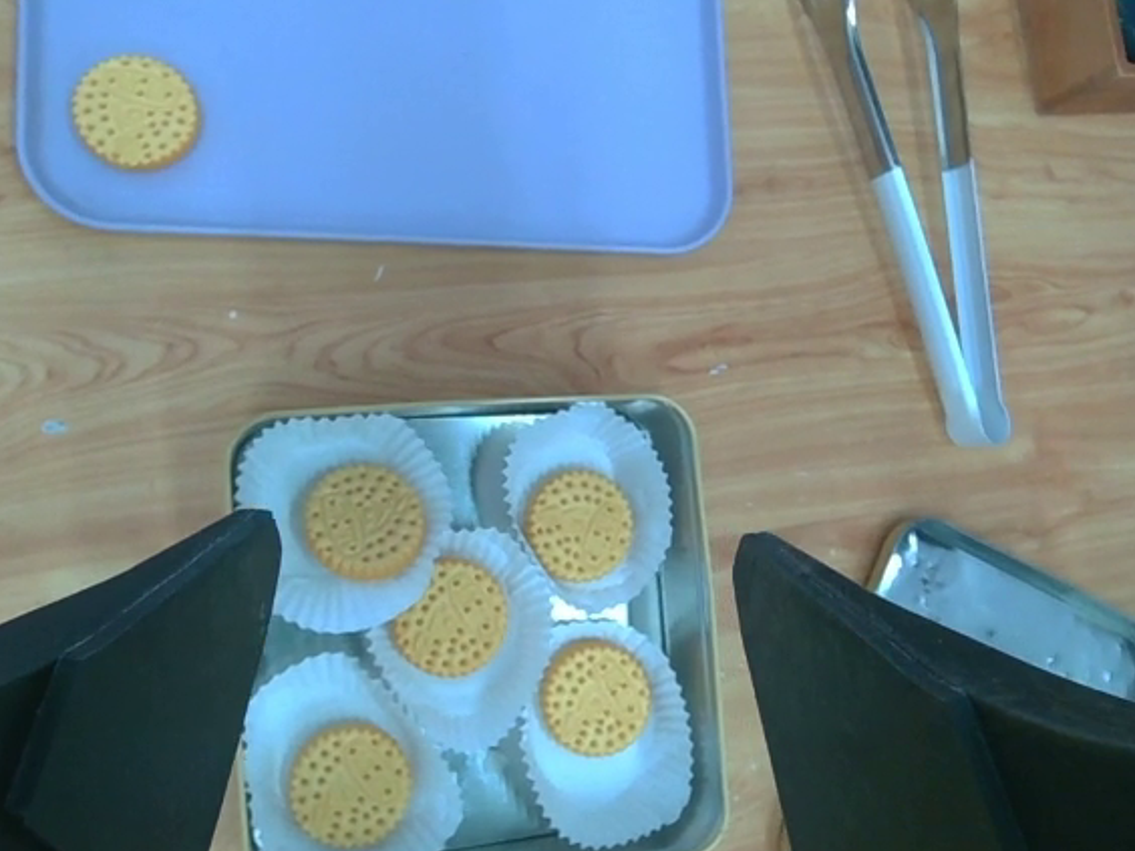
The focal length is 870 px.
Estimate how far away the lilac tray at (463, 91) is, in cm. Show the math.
Physical size: about 31.4 cm
Opposite edges: (17, 96), (725, 96)
Apparent size = 725 - 17 = 708 px
Depth = focal length * physical size / apparent size = 870 * 31.4 / 708 = 38.6 cm
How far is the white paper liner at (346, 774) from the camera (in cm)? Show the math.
Physical size: about 7.2 cm
Opposite edges: (253, 837), (416, 728)
Apparent size = sqrt((416 - 253)^2 + (837 - 728)^2) = 196 px
Depth = focal length * physical size / apparent size = 870 * 7.2 / 196 = 32.0 cm
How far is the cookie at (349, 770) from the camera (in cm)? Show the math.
Physical size: about 4.8 cm
Opposite edges: (349, 723), (349, 847)
Apparent size = 847 - 723 = 124 px
Depth = focal length * physical size / apparent size = 870 * 4.8 / 124 = 33.7 cm
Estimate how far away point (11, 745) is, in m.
0.072
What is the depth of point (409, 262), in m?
0.384
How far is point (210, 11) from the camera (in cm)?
37.0
